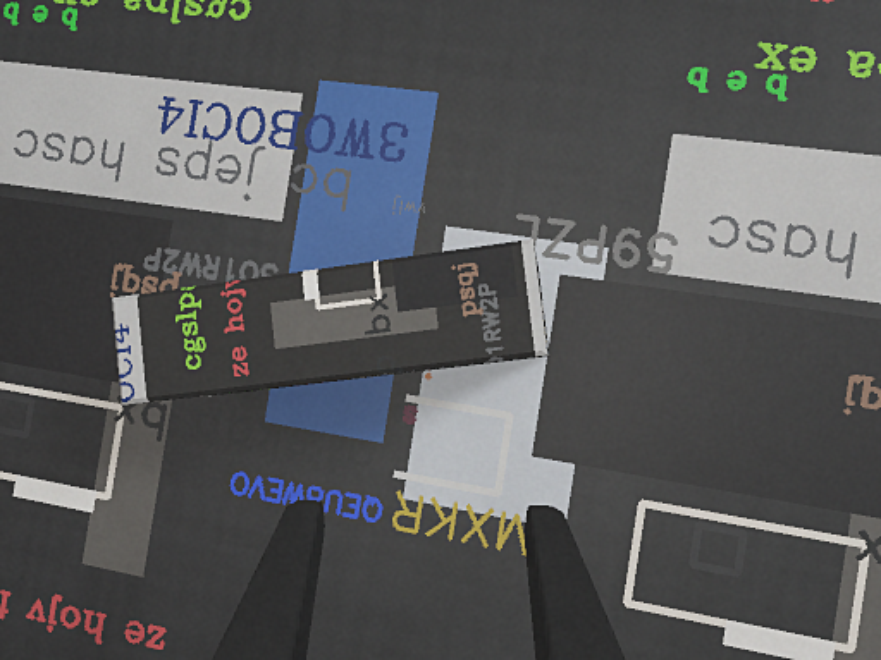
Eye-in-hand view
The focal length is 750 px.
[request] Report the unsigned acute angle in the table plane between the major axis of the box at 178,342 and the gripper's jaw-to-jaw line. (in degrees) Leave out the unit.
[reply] 8
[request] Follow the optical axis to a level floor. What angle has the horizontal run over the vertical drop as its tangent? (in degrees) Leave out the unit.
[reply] 9
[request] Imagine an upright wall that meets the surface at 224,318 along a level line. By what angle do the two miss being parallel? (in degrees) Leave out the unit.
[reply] 90
